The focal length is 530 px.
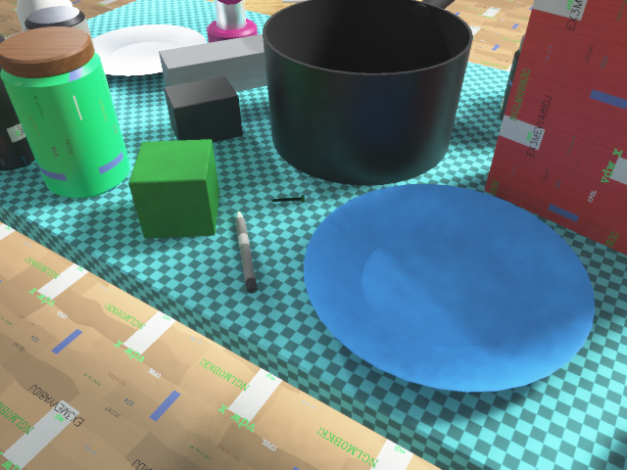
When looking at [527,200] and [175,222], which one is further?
[527,200]

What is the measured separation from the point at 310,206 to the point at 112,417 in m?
0.75

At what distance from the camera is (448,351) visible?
1.204 feet

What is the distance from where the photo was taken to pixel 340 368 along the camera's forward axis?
14.29 inches

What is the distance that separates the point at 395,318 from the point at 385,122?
17.9 cm

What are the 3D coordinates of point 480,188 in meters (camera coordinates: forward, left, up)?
(0.514, -0.161, 0.045)

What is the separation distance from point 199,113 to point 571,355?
404 mm

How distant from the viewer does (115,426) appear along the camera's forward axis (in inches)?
39.49

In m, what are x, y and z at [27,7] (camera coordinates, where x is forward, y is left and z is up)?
(0.570, 0.305, 0.243)

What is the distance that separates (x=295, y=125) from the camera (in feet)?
1.65

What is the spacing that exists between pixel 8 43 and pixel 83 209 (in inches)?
5.85

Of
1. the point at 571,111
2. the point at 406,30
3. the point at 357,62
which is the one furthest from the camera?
the point at 357,62

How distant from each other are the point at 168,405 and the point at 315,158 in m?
0.72

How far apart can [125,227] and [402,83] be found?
0.27 metres

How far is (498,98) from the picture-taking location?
649mm

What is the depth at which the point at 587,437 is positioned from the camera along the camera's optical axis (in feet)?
1.07

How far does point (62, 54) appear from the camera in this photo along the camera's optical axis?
421mm

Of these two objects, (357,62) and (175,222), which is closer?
(175,222)

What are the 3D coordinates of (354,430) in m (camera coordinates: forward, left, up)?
(0.996, -0.076, -0.364)

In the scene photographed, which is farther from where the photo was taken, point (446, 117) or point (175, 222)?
point (446, 117)

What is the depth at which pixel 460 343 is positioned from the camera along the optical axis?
37.3cm

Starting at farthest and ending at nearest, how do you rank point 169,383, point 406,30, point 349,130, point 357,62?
point 169,383 > point 357,62 > point 406,30 > point 349,130

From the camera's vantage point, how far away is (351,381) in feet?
1.17
